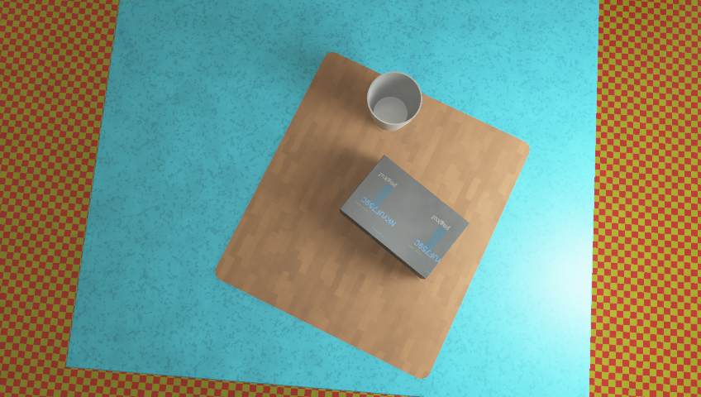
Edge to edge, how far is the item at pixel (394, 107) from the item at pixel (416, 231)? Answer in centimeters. 5.1
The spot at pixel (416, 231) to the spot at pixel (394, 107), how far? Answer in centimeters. 25.6
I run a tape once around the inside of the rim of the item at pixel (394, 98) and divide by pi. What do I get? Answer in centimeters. 9.4
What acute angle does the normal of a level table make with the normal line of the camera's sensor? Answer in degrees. 8
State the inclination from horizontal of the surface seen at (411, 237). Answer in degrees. 0
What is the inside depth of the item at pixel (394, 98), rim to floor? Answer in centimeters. 9.3
